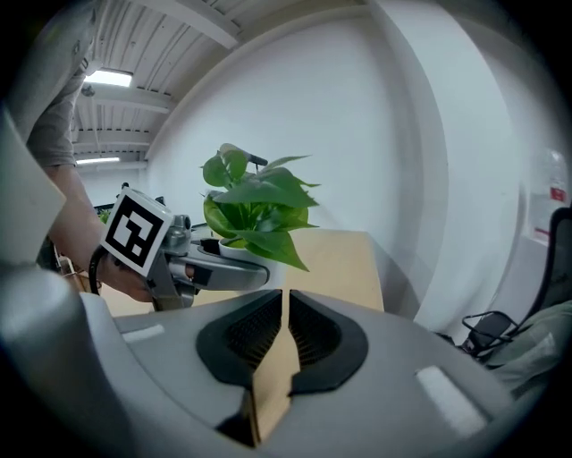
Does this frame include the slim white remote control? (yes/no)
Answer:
No.
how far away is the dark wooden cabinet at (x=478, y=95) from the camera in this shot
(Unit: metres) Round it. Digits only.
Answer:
Not in this picture.
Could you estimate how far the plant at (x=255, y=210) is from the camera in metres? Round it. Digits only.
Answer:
0.15
